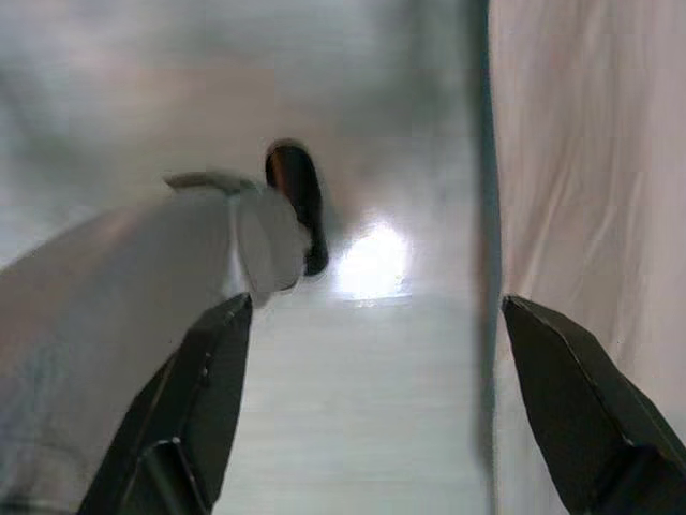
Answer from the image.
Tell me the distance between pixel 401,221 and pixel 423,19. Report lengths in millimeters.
I'd say 247 millimeters.
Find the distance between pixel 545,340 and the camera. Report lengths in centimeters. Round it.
It's 9 centimeters away.
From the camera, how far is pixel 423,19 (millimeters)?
Depth: 521 millimeters.
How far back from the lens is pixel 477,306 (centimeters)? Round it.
61 centimeters or so.
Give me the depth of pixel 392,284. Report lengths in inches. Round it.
The depth is 24 inches.
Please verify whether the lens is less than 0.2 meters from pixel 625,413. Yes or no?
Yes.
